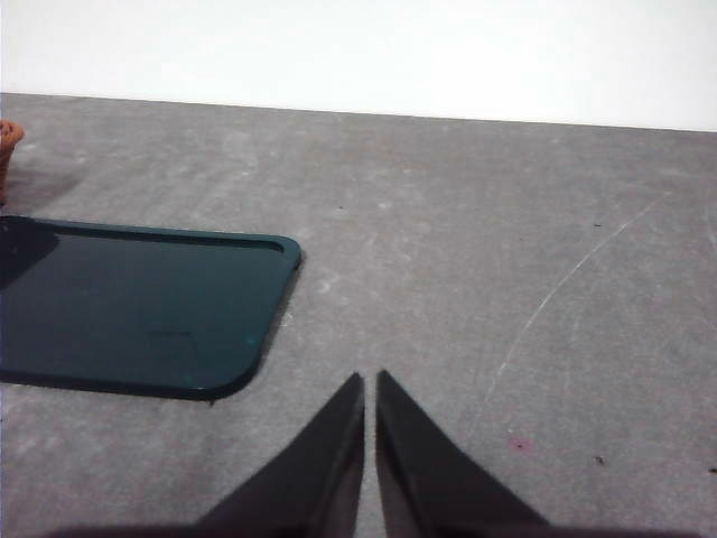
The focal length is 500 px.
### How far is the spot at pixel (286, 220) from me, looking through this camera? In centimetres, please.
43.2 centimetres

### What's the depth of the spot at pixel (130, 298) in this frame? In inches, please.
13.1 inches

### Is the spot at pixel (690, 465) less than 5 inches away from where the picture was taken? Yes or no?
no

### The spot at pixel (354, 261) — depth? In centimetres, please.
38.0 centimetres

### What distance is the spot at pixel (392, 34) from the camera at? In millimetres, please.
630 millimetres

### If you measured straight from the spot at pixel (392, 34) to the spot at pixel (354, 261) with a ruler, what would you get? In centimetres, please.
38.2 centimetres

